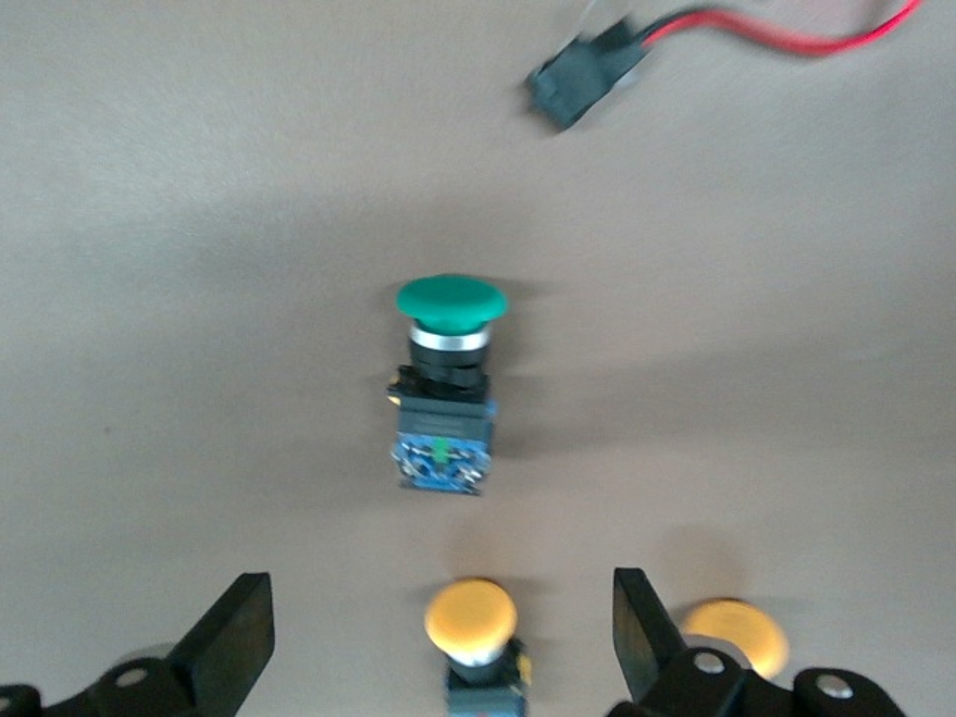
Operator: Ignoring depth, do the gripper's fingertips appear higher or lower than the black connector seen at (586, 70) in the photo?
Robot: lower
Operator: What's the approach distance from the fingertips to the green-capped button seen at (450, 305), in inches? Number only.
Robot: 1.7
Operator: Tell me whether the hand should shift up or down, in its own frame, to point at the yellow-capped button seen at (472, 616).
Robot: down
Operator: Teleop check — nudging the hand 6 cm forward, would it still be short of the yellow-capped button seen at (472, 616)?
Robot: yes
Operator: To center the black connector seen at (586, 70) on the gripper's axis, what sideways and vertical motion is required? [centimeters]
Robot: right 4.3, up 15.3
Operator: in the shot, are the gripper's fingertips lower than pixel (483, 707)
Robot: no
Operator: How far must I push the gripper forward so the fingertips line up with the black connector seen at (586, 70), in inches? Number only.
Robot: 1.3
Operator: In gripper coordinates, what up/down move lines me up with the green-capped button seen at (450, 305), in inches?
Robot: up 3.1
